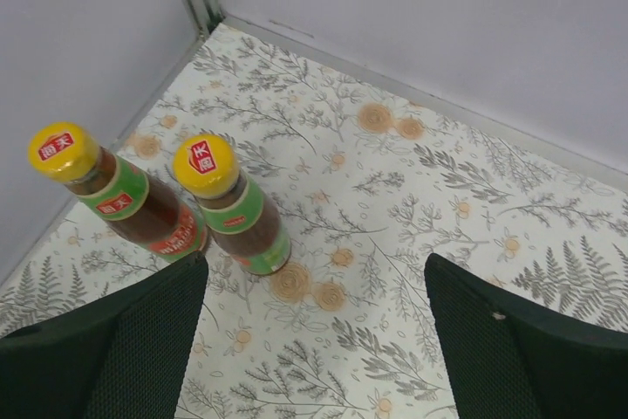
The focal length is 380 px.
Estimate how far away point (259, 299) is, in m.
0.355
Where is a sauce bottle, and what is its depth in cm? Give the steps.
Pixel: (139, 207)
Opposite edges: (100, 216), (138, 168)
Span in pixels = √((138 − 100)² + (216 − 168)²) = 61 px
Physical span ≈ 4.0 cm
Depth = focal length × physical span / span in pixels = 380 × 4.0 / 61 = 24.9 cm
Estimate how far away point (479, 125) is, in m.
0.412
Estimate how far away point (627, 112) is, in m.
0.338
